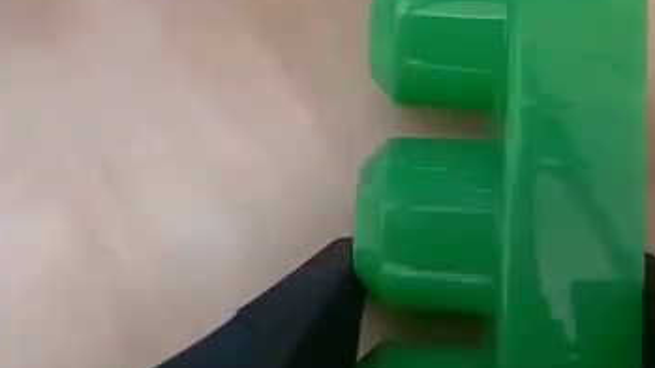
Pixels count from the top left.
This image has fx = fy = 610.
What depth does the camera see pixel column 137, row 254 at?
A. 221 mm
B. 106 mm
B
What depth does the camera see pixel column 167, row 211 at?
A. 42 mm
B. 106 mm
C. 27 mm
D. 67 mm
B
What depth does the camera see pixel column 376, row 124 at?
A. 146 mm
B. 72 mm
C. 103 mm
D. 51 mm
C
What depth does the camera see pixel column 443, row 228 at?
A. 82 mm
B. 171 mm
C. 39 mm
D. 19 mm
A
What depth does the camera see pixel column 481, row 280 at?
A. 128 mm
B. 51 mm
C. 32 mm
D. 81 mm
D
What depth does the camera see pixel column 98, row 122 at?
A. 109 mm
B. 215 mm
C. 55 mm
A
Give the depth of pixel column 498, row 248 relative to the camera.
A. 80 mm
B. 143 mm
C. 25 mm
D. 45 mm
A
